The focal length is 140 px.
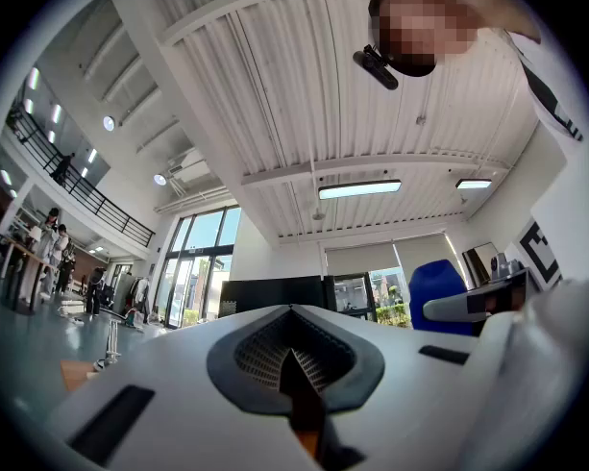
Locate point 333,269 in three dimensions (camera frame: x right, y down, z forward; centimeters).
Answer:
(95.4, 82.6, 341.9)

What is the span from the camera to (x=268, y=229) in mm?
3007

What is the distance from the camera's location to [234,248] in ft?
12.733

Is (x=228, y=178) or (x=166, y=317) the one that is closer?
(x=228, y=178)

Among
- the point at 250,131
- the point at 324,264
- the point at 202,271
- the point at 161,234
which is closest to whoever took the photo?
the point at 250,131

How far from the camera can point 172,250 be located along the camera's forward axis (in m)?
4.719

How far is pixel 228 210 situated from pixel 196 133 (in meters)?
4.267

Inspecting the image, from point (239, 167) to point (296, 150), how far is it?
807mm

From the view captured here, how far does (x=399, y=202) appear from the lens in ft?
8.904

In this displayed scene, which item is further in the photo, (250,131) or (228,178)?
(228,178)

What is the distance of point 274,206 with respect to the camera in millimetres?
2671

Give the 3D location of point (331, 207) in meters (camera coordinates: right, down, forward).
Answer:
(0.716, -0.557, 2.789)

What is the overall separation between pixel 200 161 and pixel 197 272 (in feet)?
12.030

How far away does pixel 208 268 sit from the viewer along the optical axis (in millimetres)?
4085

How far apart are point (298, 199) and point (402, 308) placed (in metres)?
3.657

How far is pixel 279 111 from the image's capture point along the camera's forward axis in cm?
129.6

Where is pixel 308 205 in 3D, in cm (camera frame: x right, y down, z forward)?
(27.1, -56.9, 269.1)

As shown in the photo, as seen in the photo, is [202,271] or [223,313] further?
[202,271]

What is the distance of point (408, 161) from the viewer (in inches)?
66.32

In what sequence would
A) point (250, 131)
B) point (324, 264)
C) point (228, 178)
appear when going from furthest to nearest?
point (324, 264), point (228, 178), point (250, 131)

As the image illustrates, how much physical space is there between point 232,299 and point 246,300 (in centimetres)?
5.6

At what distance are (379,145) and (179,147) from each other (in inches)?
244.40

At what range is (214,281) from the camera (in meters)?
3.904
